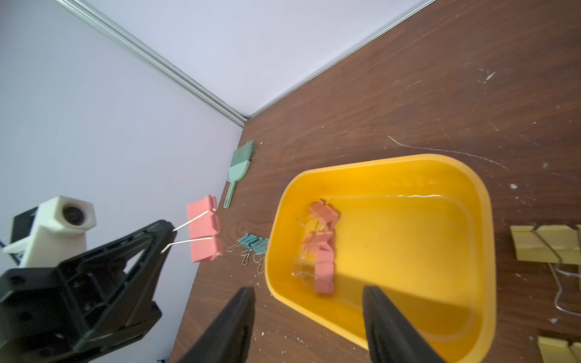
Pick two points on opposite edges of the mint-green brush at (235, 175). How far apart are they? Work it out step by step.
Physical span ≈ 20.6 cm
Edges: (224, 207), (247, 141)
Span in pixels = √((247 - 224)² + (207 - 141)²) = 70 px
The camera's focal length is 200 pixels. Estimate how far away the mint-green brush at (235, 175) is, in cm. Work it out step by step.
Distance = focal length · physical span / span in pixels = 200 · 20.6 / 70 = 58.9 cm
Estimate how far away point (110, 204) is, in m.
0.518
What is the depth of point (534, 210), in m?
0.179
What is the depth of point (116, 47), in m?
0.549
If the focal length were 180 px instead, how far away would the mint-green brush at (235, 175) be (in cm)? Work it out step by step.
Distance = focal length · physical span / span in pixels = 180 · 20.6 / 70 = 53.0 cm
